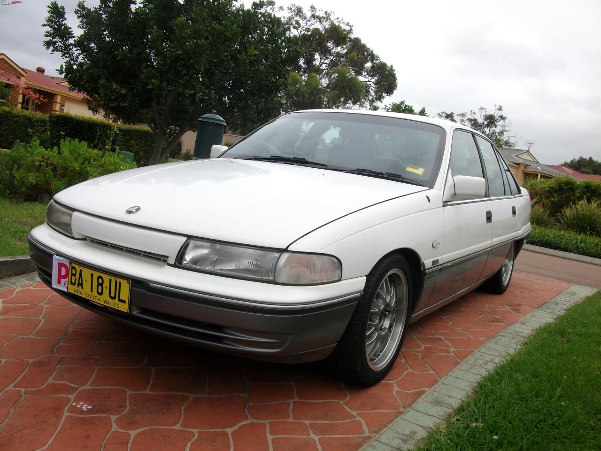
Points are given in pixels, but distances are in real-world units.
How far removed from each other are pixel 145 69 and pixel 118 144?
979cm

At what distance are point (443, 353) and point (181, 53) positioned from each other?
8.79 meters

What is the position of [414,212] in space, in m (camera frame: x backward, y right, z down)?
(-2.89, 0.64, -0.07)

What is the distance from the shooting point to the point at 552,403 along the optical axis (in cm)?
269

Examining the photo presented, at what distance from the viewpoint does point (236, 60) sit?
1185cm

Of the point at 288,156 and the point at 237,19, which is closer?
the point at 288,156

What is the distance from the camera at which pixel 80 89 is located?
38.8 ft

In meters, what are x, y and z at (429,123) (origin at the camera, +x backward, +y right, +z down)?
(-3.76, 0.95, -0.75)

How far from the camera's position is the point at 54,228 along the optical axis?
2820 mm

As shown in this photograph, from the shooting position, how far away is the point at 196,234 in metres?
2.25

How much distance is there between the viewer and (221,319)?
2.14 m

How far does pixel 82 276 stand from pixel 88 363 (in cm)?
64

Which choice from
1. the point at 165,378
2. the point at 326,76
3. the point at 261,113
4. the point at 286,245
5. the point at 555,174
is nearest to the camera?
the point at 286,245

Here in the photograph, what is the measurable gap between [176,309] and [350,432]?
3.26ft

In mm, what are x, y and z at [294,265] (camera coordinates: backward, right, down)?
(-2154, -27, 167)

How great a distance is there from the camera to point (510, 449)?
226 cm

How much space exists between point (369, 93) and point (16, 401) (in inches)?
1646

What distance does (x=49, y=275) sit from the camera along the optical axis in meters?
2.71

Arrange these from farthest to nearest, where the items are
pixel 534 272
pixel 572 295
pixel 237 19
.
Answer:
pixel 237 19
pixel 534 272
pixel 572 295

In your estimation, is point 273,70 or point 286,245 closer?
point 286,245

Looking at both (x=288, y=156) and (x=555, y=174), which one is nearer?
(x=288, y=156)

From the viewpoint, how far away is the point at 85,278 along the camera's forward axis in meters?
2.43

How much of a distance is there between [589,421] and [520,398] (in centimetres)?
33
